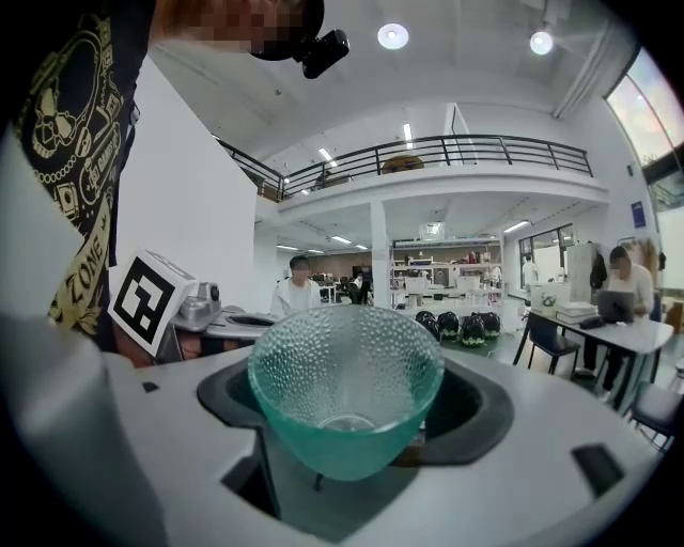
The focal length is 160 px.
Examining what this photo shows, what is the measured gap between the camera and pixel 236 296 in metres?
1.308

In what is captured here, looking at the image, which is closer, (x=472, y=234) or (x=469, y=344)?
(x=469, y=344)

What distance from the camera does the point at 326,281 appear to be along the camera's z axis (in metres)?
6.878

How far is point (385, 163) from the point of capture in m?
2.918

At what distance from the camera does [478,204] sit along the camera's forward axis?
2910 millimetres

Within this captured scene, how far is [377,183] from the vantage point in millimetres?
2635

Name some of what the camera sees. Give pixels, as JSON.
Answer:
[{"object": "cup", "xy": [345, 374]}]

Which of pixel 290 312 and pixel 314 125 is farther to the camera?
pixel 314 125

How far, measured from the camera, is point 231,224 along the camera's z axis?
1.253m

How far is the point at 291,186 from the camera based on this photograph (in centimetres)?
399.4

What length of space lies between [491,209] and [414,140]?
8.275 ft

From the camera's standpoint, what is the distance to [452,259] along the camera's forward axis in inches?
255.46

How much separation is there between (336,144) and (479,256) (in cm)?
569.0

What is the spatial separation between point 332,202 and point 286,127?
10.183 feet

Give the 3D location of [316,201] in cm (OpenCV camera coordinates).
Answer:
(-63.0, -147.6, 323.7)

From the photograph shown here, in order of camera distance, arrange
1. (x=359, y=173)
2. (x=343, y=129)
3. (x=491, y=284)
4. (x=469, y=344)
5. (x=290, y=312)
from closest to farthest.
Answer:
1. (x=290, y=312)
2. (x=469, y=344)
3. (x=491, y=284)
4. (x=359, y=173)
5. (x=343, y=129)

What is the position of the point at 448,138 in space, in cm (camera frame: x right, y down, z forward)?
(196.5, -256.1, 227.0)

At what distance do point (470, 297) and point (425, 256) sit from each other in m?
2.952
